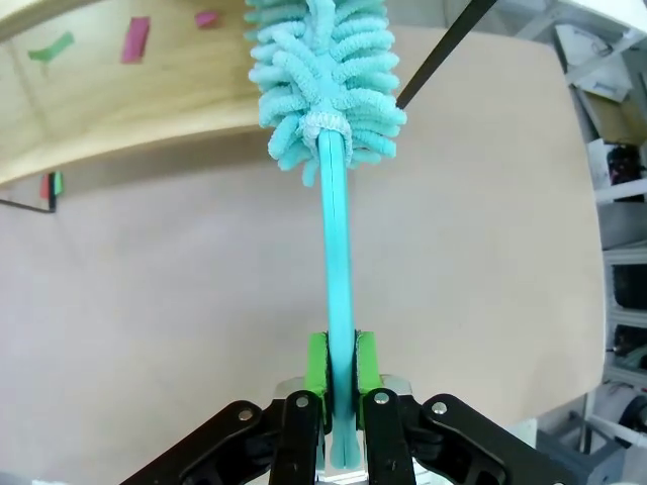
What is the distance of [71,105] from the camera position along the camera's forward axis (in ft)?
0.790

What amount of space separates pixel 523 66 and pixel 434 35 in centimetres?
16.0

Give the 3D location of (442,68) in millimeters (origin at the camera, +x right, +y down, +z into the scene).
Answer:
(161, -258, 462)

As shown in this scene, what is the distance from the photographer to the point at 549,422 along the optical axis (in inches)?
58.89

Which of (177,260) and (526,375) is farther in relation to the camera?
(526,375)

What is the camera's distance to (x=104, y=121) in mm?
245

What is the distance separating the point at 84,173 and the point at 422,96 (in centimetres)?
45.6

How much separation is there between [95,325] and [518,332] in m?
0.562

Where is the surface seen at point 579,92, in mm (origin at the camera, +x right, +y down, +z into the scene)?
(1300, -815, 1465)

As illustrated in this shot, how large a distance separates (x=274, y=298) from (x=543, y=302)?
1.245ft

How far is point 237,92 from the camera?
261 millimetres

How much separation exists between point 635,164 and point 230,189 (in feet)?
6.552

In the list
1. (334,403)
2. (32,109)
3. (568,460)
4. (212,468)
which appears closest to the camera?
(212,468)

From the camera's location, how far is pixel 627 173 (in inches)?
54.41

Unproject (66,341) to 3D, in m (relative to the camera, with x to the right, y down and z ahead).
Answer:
(-0.340, 0.118, 0.379)

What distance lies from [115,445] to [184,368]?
0.539 feet

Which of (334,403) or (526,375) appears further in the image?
(526,375)

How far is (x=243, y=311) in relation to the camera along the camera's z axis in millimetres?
413

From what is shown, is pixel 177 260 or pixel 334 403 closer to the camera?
pixel 334 403

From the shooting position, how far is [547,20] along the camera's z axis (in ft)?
2.288

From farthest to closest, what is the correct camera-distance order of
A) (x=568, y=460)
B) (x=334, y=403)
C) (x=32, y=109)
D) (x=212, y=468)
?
1. (x=568, y=460)
2. (x=32, y=109)
3. (x=334, y=403)
4. (x=212, y=468)

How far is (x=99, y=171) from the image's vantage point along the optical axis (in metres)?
0.394

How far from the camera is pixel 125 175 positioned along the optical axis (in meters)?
0.399
